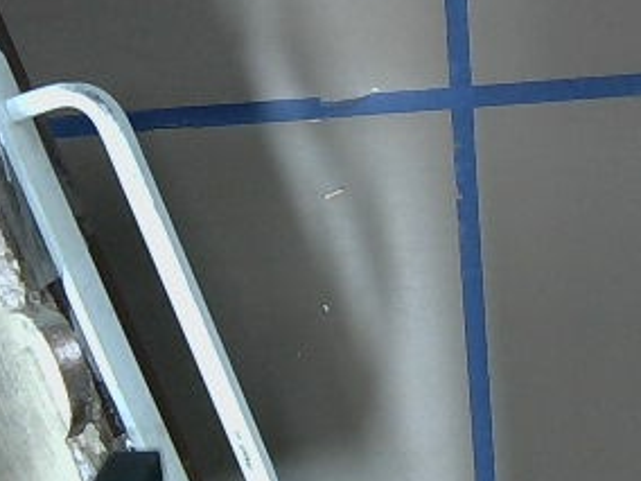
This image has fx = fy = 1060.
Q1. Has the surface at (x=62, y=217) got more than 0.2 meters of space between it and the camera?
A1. Yes

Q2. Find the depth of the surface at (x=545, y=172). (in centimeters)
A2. Approximately 46.8 centimeters.

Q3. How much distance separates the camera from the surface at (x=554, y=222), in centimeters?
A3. The depth is 47.2 centimeters.

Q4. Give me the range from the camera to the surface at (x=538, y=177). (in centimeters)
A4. About 46.8 centimeters.

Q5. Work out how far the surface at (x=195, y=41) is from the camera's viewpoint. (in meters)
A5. Depth: 0.470 meters.

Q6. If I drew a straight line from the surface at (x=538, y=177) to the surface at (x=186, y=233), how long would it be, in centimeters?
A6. Straight line: 16.2 centimeters.

